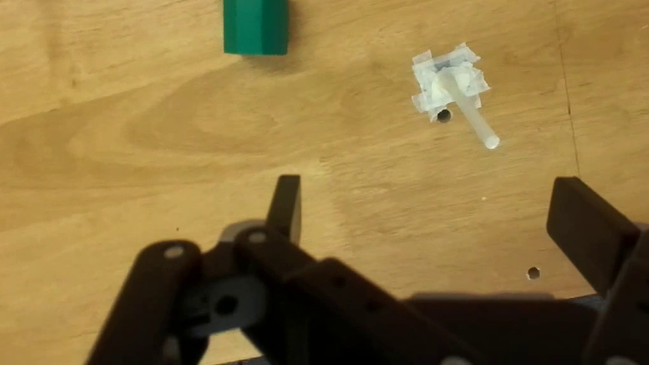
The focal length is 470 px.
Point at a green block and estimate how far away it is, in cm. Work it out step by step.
Pixel: (255, 7)
Opposite edges: (224, 21), (288, 21)
Apparent size = 288 - 224 = 64 px
Real size ~ 3.8 cm
Distance = focal length * real size / apparent size = 470 * 3.8 / 64 = 27.9 cm
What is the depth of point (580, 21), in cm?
29.5
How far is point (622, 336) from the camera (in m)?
0.07
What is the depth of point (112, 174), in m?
0.33
